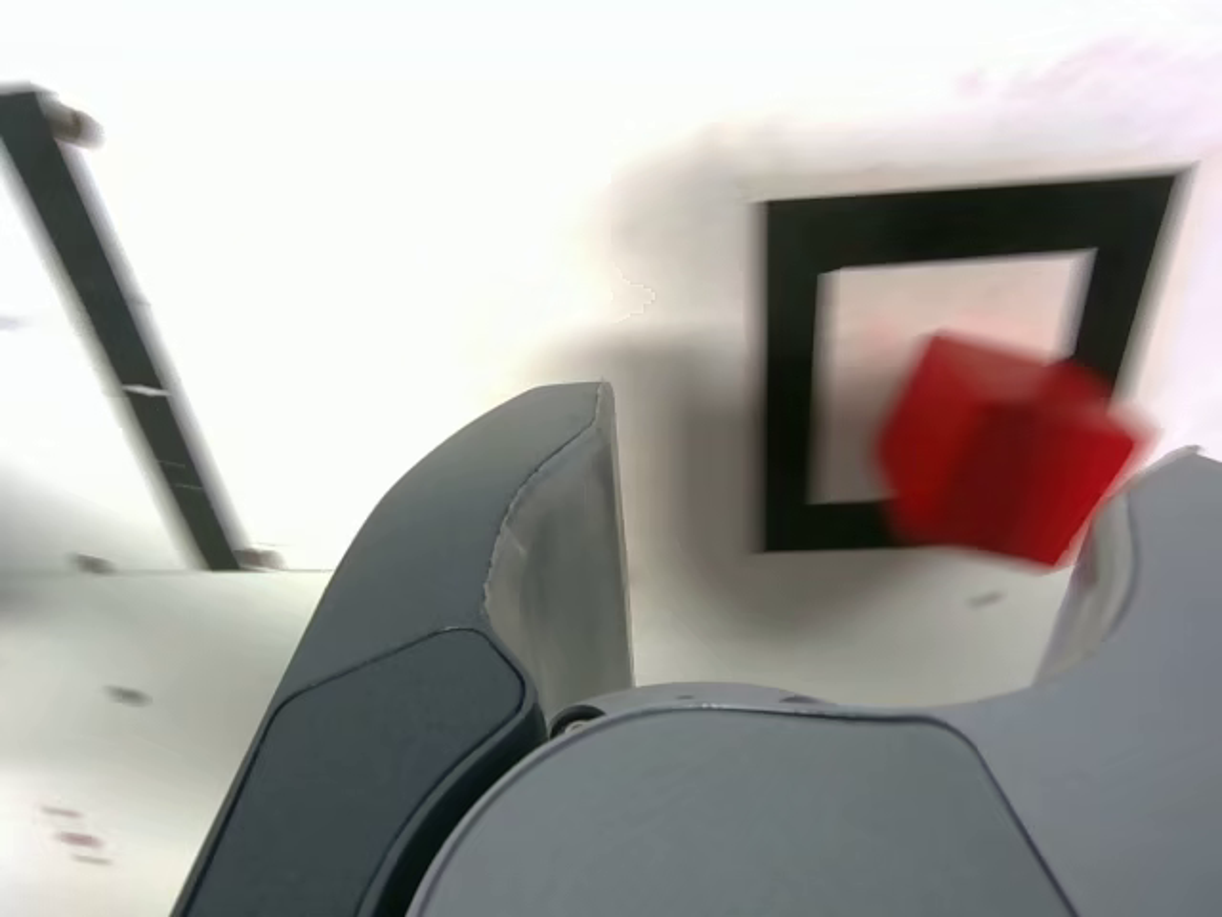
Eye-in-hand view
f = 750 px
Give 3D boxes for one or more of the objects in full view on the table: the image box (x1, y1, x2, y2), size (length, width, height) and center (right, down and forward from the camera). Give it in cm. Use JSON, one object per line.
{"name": "red cube", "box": [878, 334, 1148, 565], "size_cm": [4.1, 4.0, 4.4], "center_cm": [9.4, -0.3, 18.4]}

